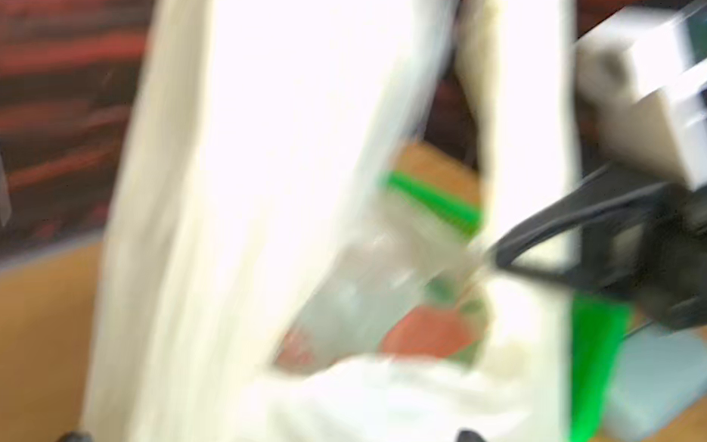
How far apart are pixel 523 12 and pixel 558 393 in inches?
7.22

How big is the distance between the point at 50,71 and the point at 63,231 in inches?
8.25

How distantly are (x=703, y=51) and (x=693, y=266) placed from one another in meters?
0.094

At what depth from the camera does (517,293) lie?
288mm

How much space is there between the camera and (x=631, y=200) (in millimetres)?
276

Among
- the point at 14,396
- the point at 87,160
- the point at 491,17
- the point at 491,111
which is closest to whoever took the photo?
the point at 491,17

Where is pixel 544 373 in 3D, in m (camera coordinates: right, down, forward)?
(0.093, 0.071, 0.288)

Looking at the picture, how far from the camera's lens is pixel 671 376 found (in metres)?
0.586

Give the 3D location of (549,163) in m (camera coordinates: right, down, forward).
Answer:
(0.092, -0.028, 0.266)

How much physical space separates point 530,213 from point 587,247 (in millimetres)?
48

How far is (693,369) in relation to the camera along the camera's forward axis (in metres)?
0.596

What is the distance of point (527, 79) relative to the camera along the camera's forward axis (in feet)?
0.787

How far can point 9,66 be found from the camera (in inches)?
18.29

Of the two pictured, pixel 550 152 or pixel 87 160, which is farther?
pixel 87 160

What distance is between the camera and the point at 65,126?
54.3 centimetres

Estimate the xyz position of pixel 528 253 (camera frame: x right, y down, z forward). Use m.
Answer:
(0.087, 0.014, 0.286)

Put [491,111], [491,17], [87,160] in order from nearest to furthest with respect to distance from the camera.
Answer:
[491,17]
[491,111]
[87,160]

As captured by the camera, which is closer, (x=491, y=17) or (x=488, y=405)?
(x=491, y=17)

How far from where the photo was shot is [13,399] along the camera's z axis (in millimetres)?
436

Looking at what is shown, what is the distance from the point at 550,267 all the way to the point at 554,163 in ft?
0.180

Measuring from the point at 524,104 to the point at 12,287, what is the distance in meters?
0.555

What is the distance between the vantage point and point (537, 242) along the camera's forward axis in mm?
275
